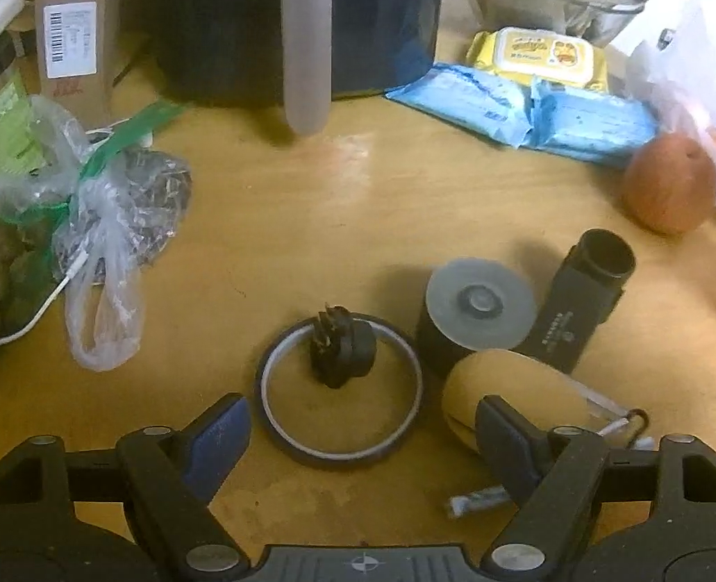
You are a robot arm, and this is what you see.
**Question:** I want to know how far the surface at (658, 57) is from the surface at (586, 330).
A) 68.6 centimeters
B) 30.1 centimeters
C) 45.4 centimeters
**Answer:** B

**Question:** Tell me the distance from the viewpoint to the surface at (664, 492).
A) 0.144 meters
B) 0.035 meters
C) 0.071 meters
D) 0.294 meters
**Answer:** C

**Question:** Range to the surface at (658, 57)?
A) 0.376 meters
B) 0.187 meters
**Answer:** A

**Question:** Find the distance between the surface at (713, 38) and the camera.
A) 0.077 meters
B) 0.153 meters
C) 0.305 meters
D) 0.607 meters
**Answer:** C

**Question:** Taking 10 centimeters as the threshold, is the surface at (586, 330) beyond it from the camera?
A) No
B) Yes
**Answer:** B

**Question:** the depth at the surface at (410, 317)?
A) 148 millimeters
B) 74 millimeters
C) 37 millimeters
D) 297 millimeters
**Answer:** D

